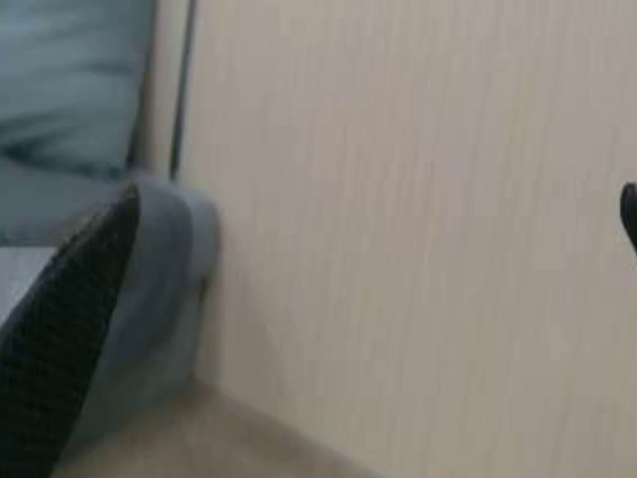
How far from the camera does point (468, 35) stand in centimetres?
83.1

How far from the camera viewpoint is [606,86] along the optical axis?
755mm

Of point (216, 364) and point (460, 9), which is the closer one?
point (460, 9)

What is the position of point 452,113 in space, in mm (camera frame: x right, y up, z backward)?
(215, 151, -859)

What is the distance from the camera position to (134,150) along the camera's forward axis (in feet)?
3.81

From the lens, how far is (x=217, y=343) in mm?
1131

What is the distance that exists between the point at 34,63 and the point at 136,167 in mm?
253

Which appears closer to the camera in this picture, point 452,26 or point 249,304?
point 452,26

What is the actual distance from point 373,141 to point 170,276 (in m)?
0.39

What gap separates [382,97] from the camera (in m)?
0.91

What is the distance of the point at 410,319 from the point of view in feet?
3.08

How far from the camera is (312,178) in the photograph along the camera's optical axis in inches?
38.86

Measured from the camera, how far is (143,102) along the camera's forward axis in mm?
1139

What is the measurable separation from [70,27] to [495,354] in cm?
86.4

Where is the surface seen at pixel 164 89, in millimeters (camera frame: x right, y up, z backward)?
(-312, 230, -1112)

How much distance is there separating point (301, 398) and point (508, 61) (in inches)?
23.20

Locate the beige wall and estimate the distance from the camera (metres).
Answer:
(468,66), 0.838 metres
